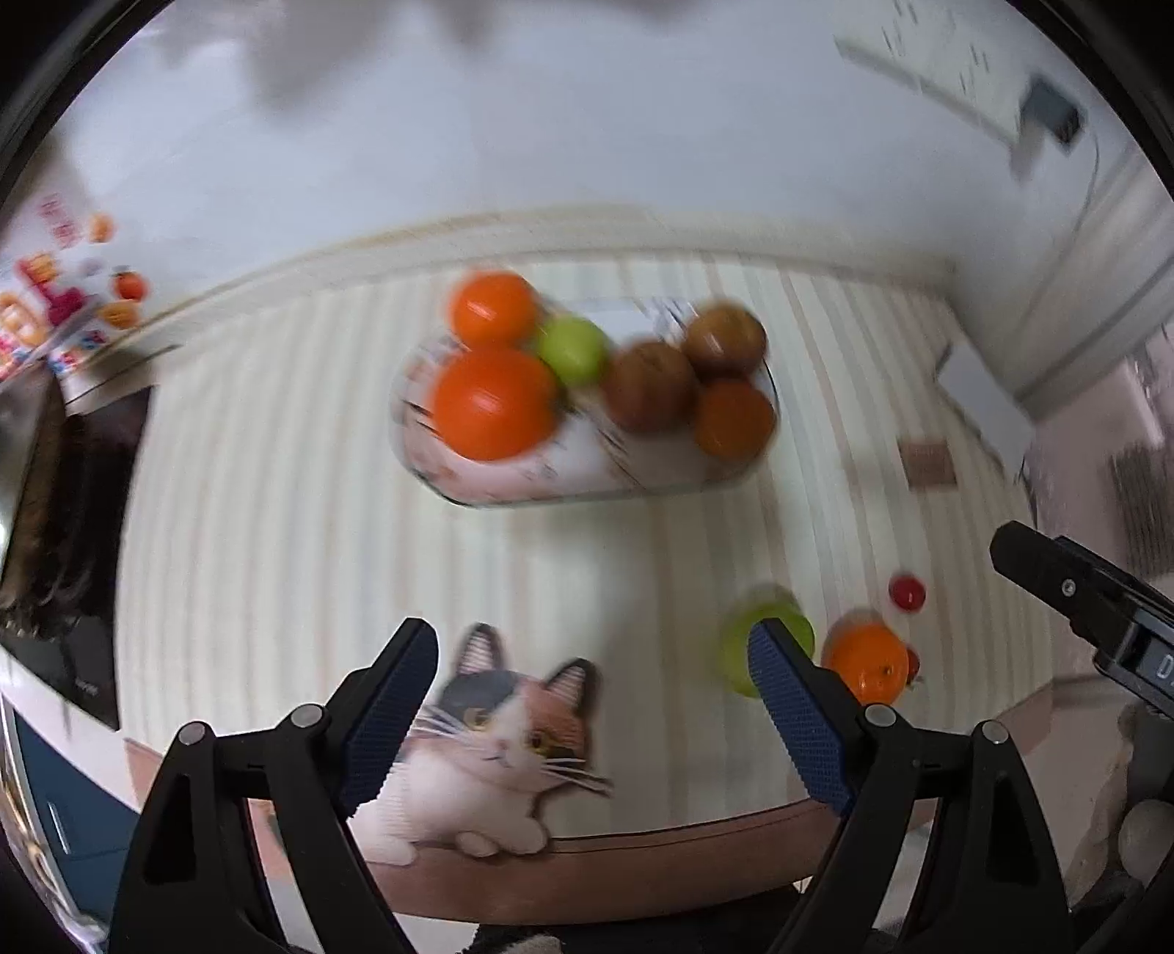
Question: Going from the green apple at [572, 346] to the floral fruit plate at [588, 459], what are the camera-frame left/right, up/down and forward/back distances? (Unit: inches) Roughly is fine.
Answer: 0 to the right / 3 down / 1 forward

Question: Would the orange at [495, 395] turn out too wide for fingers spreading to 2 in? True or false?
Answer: True

